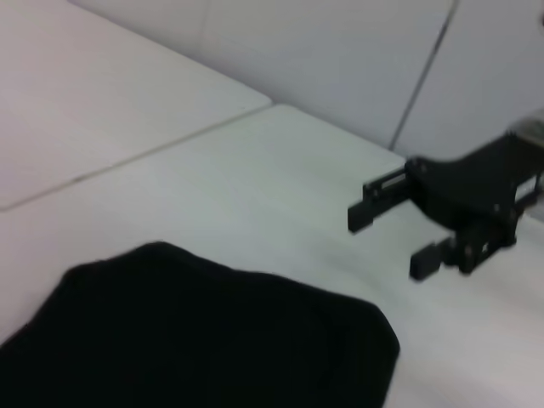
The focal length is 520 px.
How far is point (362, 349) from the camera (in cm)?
39.4
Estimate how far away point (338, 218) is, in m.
0.581
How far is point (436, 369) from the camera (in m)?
0.411
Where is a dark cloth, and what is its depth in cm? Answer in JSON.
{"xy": [154, 326], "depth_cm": 35.0}
